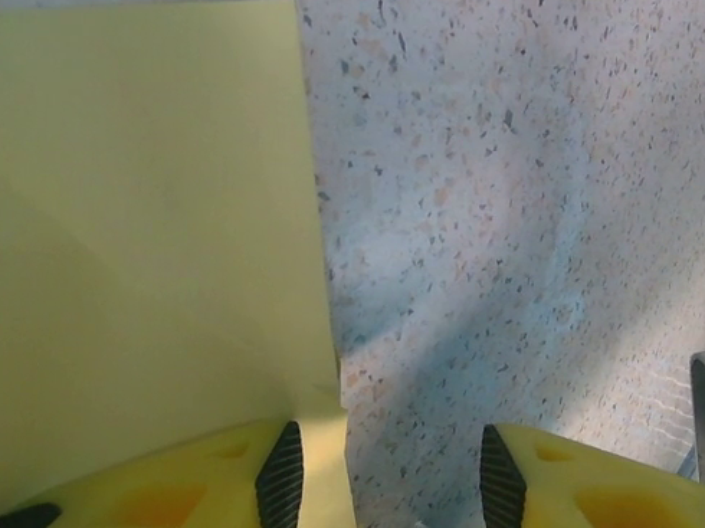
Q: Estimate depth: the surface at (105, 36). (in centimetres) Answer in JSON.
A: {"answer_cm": 6.1}
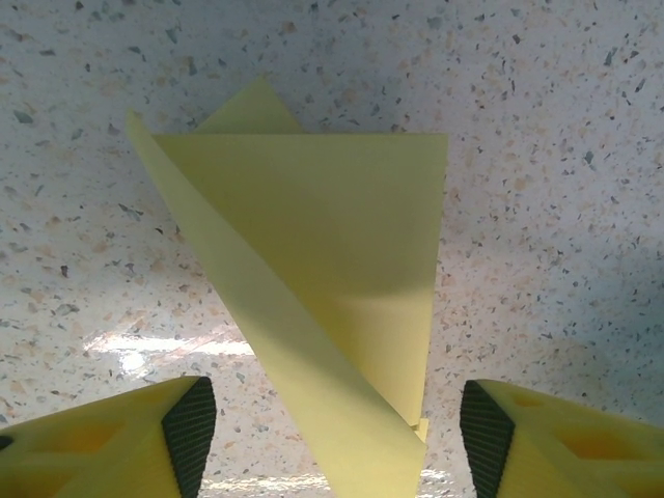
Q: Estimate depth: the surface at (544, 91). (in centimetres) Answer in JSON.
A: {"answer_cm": 13.0}
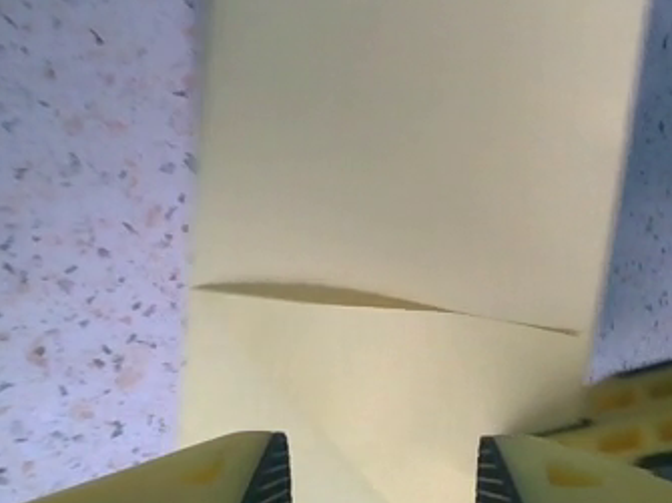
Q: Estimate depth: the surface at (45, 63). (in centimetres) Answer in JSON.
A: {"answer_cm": 15.8}
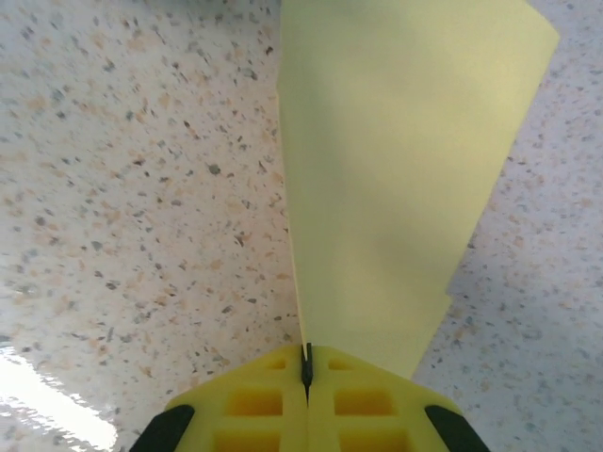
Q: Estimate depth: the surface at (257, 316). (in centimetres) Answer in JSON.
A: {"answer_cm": 11.7}
